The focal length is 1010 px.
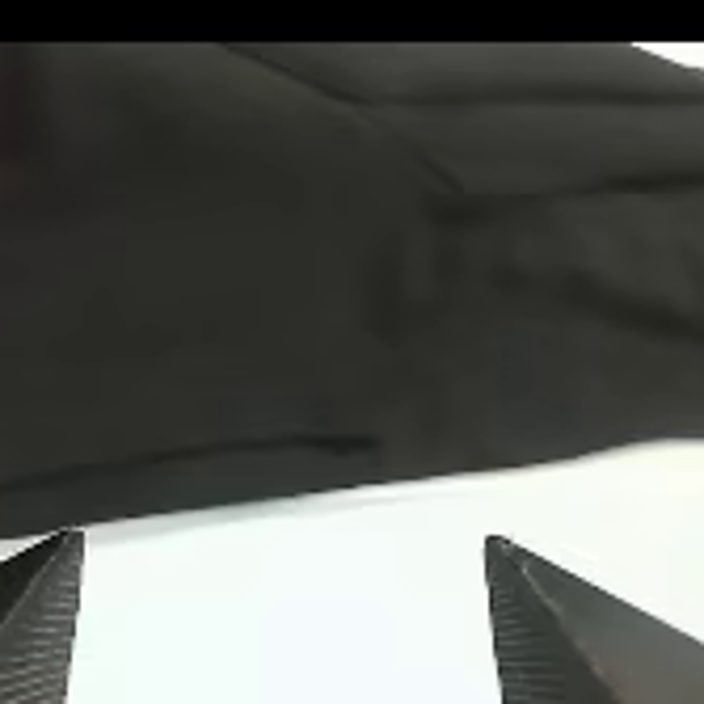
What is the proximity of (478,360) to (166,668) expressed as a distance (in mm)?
156

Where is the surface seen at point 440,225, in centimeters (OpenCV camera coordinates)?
(3.1, -4.4, 36.3)

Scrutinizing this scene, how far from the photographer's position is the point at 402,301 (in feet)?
1.17

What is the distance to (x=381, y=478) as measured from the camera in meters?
0.36

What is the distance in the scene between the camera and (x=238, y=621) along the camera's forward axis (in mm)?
335

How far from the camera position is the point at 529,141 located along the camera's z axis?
385mm

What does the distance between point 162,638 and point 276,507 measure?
57 millimetres

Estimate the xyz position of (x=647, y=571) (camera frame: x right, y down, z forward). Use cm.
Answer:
(12.7, 9.4, 43.7)

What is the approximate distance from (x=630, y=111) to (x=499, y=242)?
84 millimetres

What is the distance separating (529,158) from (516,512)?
13.5 centimetres

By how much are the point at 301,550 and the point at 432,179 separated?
0.451ft

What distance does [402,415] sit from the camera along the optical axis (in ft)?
1.18

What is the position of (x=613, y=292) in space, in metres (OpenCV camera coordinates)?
(0.101, -0.023, 0.401)

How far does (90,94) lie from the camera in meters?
0.30

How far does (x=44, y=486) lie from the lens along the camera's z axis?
0.29 m

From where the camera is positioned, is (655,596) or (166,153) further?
(655,596)

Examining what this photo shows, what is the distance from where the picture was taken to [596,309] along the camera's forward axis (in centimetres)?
40.0

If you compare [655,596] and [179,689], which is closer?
[179,689]

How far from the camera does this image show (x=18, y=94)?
285 millimetres

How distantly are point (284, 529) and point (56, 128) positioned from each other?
14.9cm

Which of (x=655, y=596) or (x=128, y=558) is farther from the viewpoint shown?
(x=655, y=596)
